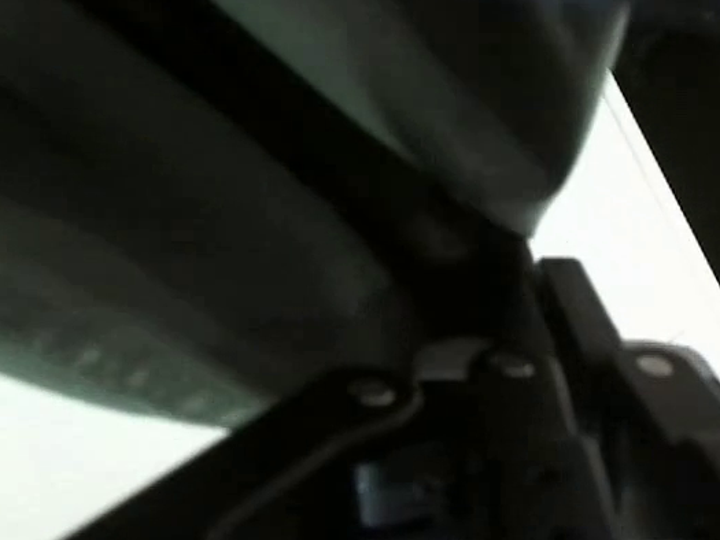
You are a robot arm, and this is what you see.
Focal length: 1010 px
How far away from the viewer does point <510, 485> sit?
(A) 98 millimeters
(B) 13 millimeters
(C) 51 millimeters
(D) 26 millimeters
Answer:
A
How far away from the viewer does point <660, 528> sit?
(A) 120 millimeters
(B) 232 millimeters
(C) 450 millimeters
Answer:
A
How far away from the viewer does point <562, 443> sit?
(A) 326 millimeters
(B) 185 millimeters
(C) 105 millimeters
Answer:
C
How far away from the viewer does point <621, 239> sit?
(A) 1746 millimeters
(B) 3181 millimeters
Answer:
A
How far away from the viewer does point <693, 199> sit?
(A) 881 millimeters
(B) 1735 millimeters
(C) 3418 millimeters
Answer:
B
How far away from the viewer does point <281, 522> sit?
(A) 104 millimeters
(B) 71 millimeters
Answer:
A
